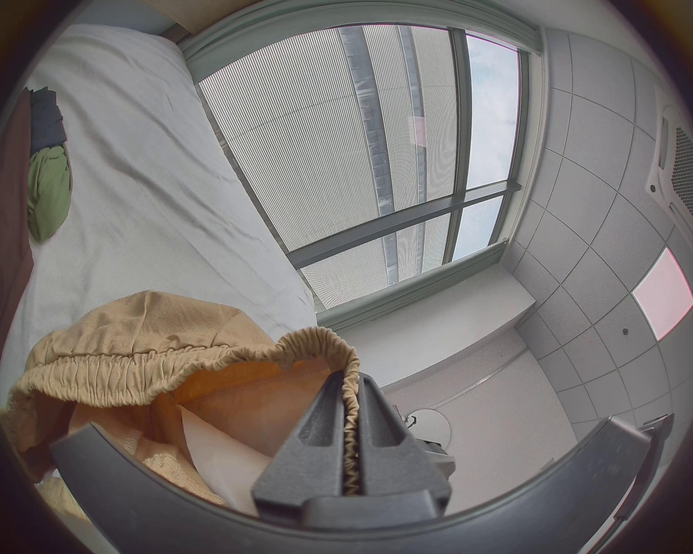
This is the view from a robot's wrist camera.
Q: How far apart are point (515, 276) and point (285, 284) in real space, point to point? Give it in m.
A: about 2.950 meters
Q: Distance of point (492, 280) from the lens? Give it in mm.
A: about 2180 millimeters
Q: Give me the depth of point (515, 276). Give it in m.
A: about 2.091 meters
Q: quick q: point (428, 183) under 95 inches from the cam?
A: yep
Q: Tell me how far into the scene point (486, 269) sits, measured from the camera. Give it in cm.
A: about 230.6 centimeters
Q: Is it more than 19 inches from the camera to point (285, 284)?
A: yep
